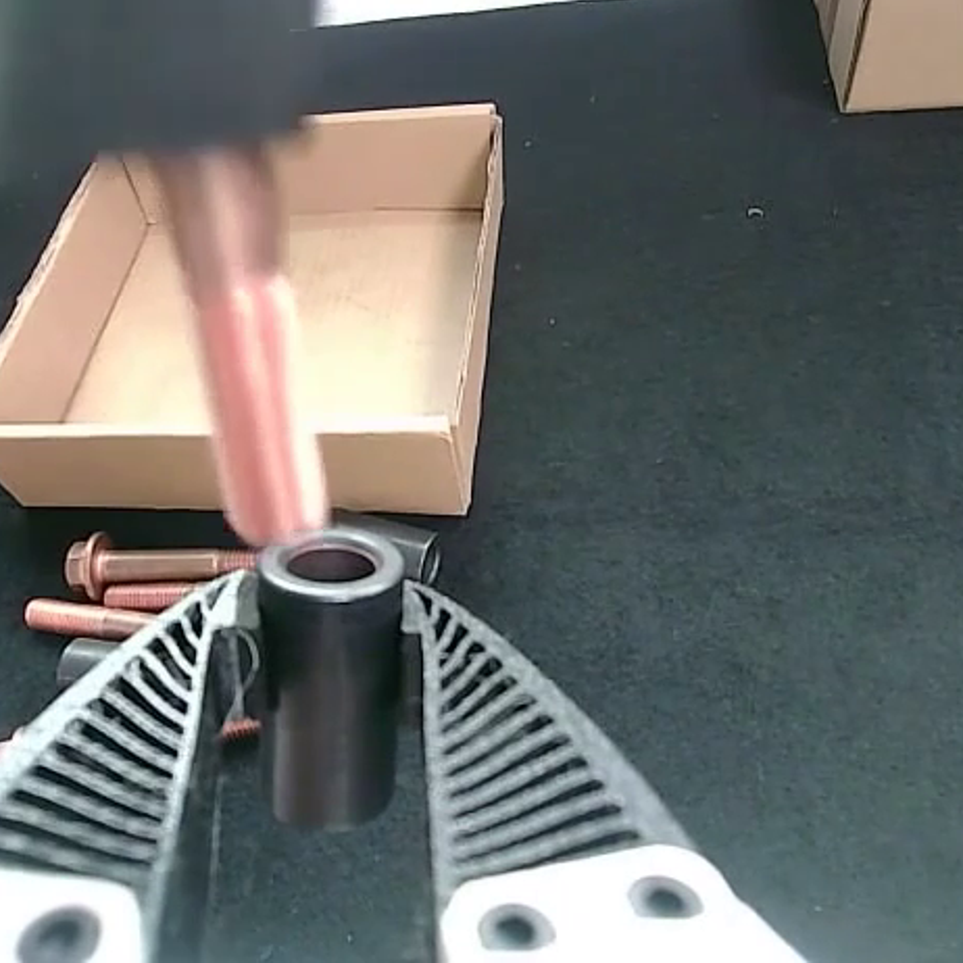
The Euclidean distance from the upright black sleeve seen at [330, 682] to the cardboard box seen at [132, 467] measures 19 cm.
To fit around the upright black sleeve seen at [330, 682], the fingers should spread 2 cm.
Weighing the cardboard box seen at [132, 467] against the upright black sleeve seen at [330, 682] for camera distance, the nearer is the upright black sleeve.
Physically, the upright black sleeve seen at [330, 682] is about 4 cm in length.
